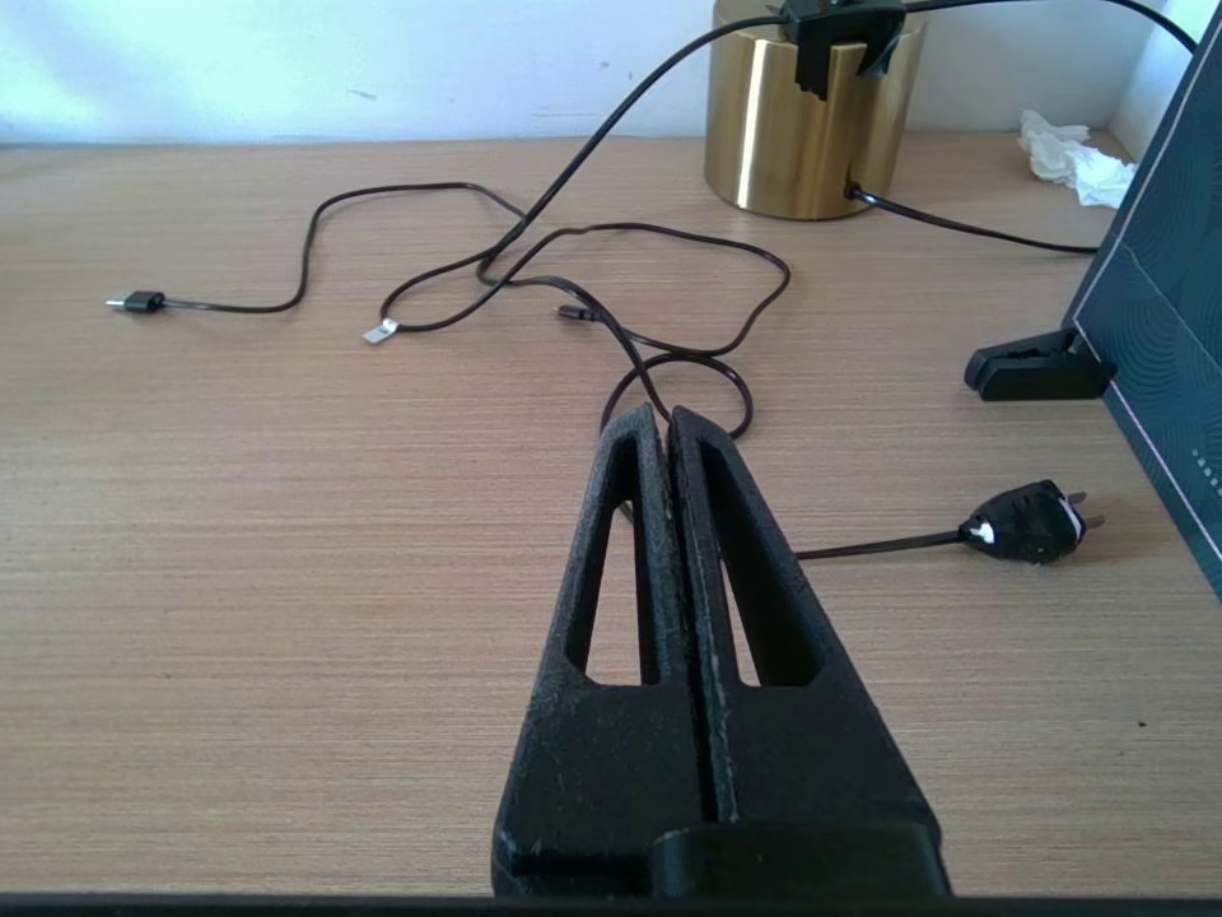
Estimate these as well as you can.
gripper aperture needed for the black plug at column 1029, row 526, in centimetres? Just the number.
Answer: 3.0
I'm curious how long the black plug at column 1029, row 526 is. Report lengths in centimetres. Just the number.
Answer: 4.7
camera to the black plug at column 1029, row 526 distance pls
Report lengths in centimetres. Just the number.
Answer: 32.1
